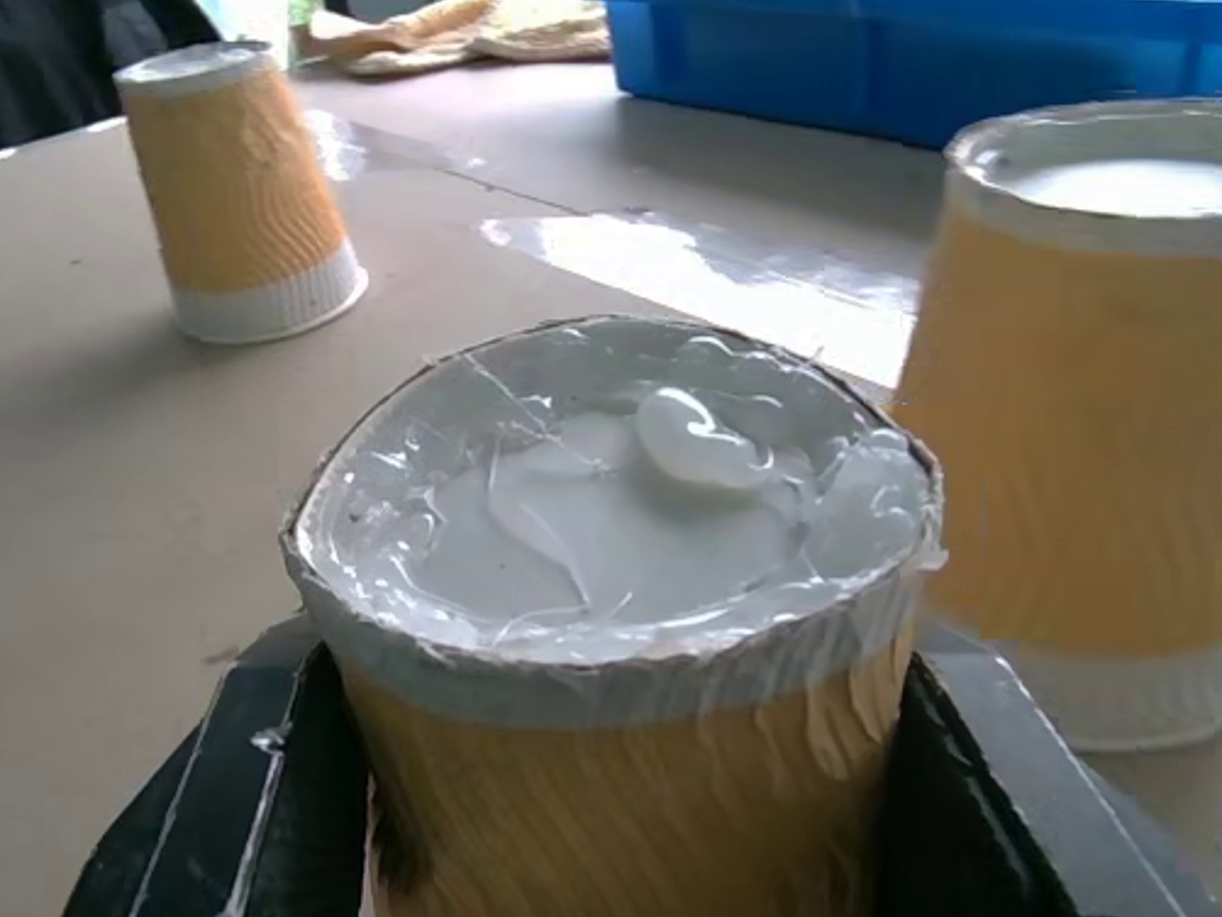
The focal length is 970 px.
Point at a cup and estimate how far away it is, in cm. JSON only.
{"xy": [628, 776], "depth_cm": 6.6}
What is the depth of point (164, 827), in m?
0.065
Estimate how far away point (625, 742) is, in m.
0.065
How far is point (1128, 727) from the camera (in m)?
0.146
